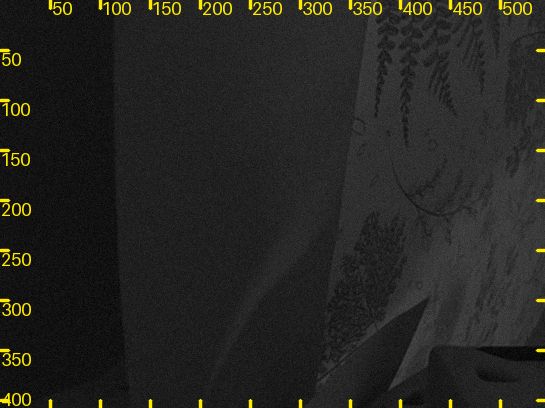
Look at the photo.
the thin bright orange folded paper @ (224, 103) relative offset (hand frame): left: 0.6 inches, up: 1.6 inches, forward: 0.7 inches
